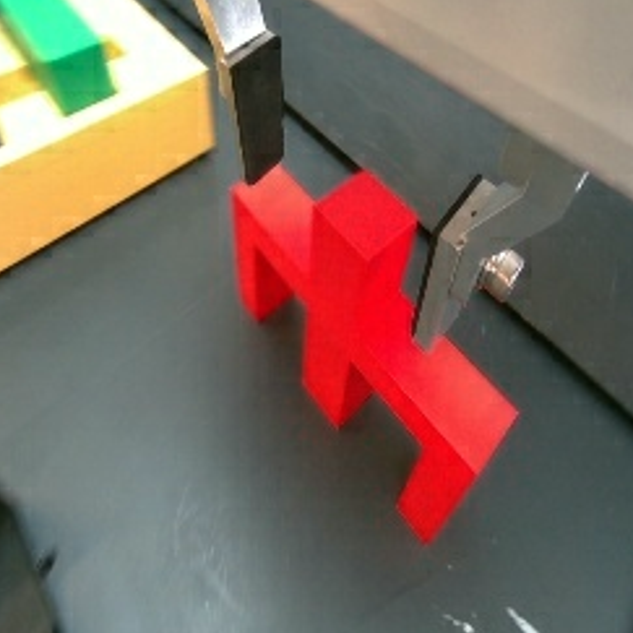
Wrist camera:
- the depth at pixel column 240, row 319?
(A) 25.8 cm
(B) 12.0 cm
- A
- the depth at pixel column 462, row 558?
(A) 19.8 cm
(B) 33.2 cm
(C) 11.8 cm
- A
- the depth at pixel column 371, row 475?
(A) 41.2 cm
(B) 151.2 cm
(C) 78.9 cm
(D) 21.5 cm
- D
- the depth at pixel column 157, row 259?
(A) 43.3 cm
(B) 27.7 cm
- B
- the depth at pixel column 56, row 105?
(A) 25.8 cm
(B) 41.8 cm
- A
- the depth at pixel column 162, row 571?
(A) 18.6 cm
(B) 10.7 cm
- A
